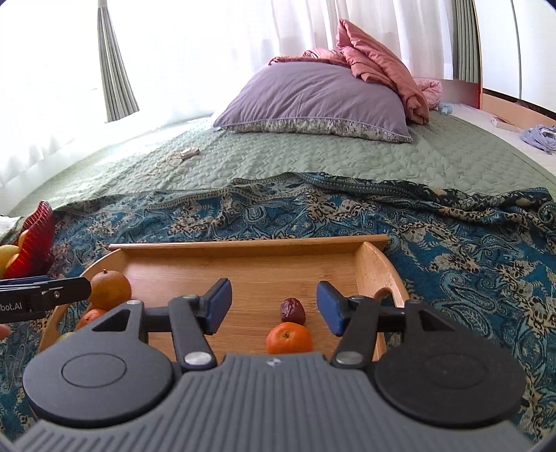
Input: Could you tell me how far apart the spot at [195, 129] and the date at [293, 310] really are? Roughly is fine. Reply in plain English.
Output: My estimate is 1131 millimeters.
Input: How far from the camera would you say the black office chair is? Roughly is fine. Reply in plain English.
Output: I'd need a view that shows the black office chair, and this one doesn't.
Input: the spot at [390, 49] vs the tray at [243, 245], which is further away
Reply in plain English.
Output: I think the spot at [390, 49].
Input: Could you estimate how far the tangerine at [289, 338] is from the camera? Roughly is fine. Reply in plain English.
Output: Close to 179 millimeters.
